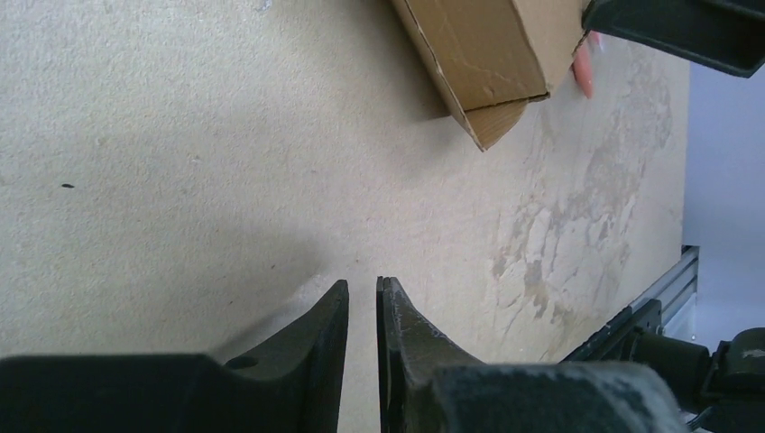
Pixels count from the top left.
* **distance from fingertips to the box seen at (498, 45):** 4 inches
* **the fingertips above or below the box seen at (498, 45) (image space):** below
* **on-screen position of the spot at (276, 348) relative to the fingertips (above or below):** below
